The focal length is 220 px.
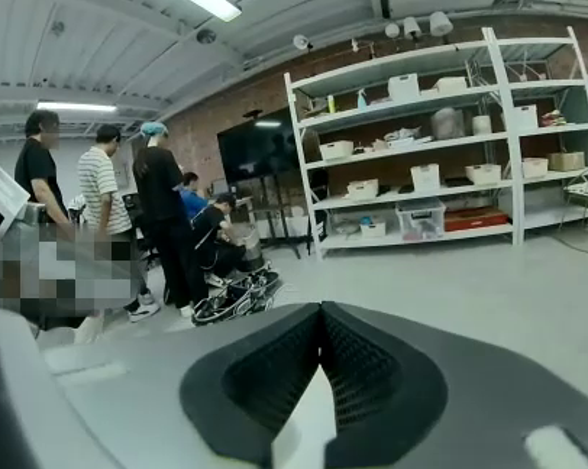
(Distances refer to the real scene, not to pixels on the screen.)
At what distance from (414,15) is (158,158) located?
112.35 inches

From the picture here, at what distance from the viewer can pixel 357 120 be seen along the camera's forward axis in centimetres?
201.9

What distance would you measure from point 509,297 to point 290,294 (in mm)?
1565

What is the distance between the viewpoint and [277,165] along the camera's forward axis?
7.777 ft

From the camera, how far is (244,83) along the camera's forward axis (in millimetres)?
2650

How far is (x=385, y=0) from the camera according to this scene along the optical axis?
4.578ft

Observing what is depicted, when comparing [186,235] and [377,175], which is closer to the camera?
[186,235]

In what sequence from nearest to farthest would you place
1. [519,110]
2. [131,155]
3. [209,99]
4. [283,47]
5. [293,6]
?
[519,110], [293,6], [283,47], [209,99], [131,155]

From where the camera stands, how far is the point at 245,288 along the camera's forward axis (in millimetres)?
1715

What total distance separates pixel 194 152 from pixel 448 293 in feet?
12.699

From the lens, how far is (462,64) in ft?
4.471

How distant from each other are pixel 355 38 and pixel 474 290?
2.838m

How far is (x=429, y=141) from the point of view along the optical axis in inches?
60.51

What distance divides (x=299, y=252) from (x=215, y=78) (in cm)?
300.0

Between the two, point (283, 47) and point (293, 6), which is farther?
point (283, 47)

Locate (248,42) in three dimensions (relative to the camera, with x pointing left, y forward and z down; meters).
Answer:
(0.685, 2.205, -2.453)

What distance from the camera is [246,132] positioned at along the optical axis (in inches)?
94.61

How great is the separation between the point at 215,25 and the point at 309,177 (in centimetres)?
208.2

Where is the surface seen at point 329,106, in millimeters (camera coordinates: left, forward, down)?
(-324, 1867, -1234)

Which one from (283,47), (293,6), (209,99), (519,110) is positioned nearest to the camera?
(519,110)

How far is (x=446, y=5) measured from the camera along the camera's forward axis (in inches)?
44.56

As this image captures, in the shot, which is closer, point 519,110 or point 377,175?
point 519,110

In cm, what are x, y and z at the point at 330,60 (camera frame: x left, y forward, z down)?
(-39.5, 208.3, -206.9)
